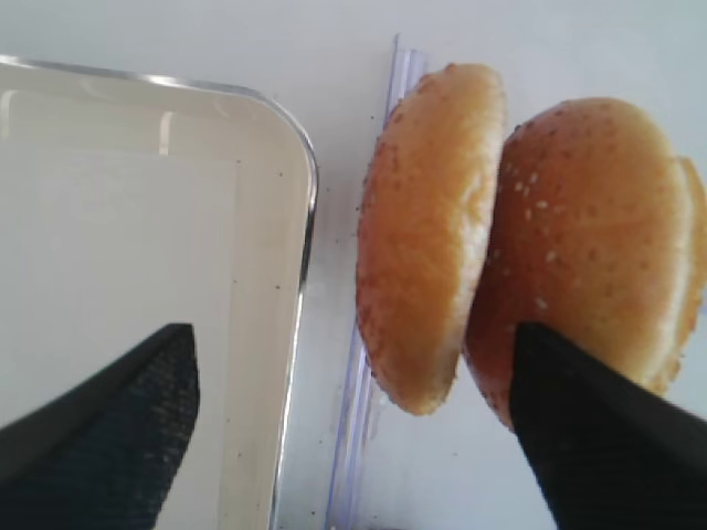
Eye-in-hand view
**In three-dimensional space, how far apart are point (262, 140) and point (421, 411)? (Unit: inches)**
About 4.5 inches.

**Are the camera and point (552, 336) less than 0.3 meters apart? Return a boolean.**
True

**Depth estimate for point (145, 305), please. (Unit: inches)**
About 8.3 inches.

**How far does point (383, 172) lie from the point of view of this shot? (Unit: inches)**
About 4.7 inches.

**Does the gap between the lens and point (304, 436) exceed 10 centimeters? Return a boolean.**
True

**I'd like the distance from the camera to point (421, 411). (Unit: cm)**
About 13.0 centimeters.

